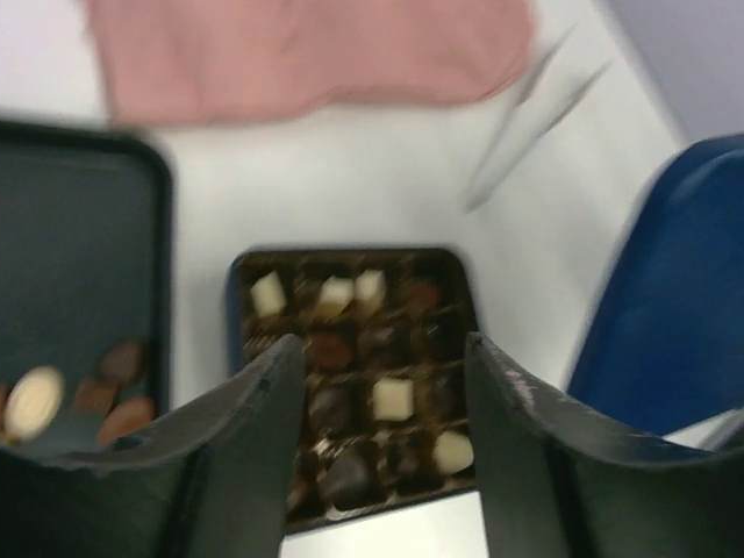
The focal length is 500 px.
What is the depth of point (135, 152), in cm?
37.1
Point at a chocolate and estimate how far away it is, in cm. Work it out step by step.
Pixel: (123, 365)
Edges: (112, 348), (141, 377)
Apparent size = sqrt((141 - 112)^2 + (377 - 348)^2) = 41 px
Real size: about 2.6 cm
Depth = focal length * real size / apparent size = 500 * 2.6 / 41 = 31.7 cm
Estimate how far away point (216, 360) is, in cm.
35.8
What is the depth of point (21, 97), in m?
0.363
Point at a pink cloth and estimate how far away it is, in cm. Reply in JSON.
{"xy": [240, 61], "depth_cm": 40.7}
